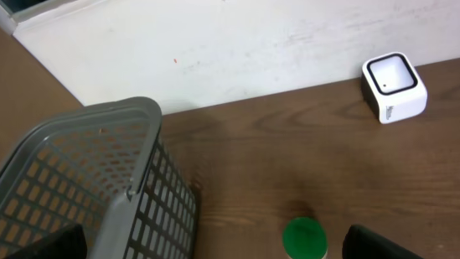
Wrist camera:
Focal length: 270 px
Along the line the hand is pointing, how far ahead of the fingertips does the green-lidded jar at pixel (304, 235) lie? 241 millimeters.
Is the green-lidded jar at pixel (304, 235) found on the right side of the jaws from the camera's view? Yes.
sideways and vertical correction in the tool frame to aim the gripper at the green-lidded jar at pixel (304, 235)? 142 millimeters right, 238 millimeters down.
